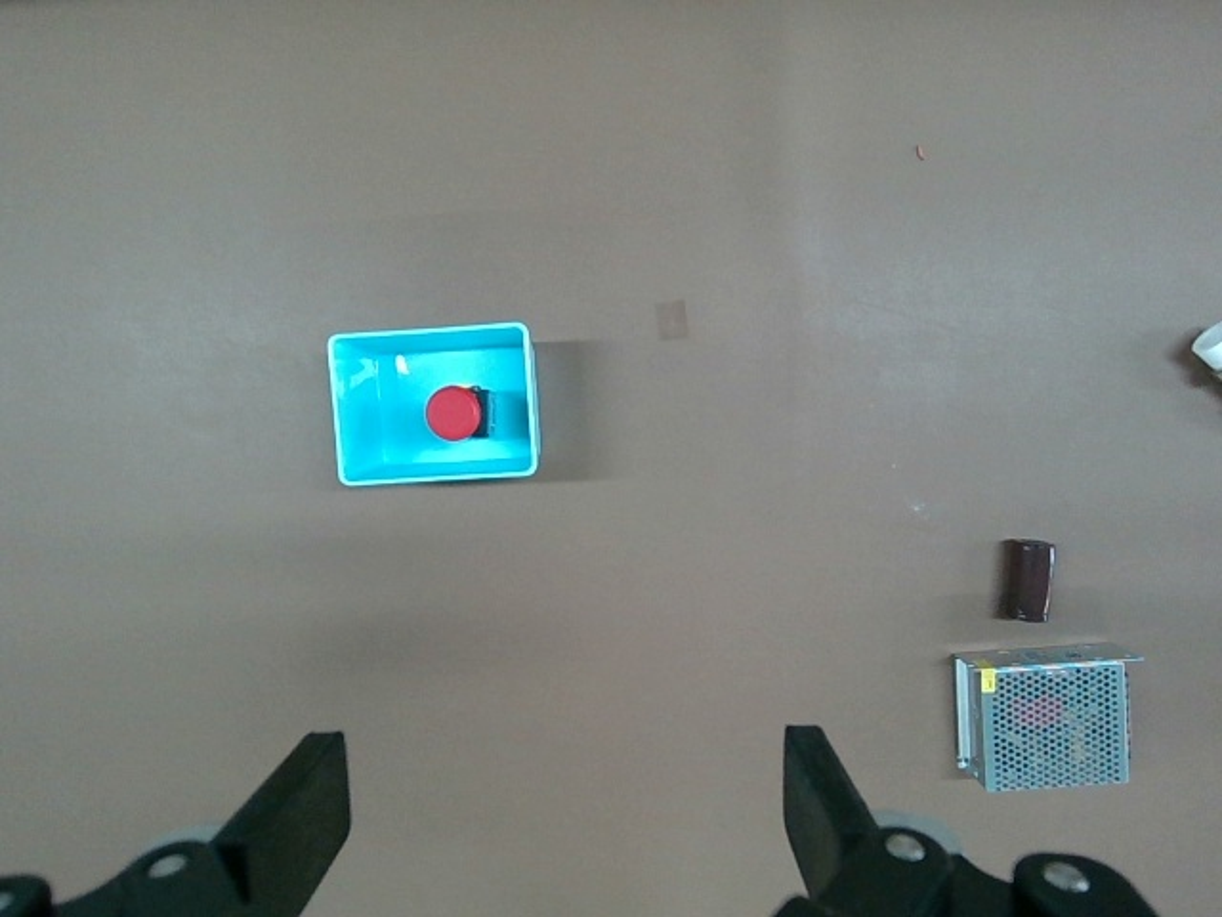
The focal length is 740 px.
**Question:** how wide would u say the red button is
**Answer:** Roughly 39 mm.

